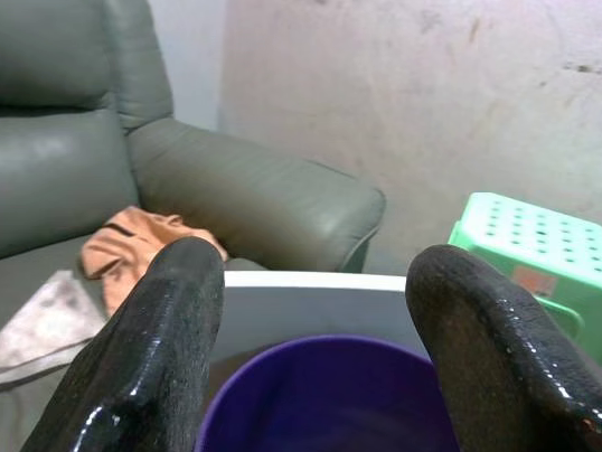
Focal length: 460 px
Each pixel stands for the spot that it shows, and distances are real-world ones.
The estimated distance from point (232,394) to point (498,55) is 34 inches.
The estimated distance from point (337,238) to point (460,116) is 18 inches.
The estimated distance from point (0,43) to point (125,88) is 9 inches.
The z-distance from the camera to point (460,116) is 40 inches.
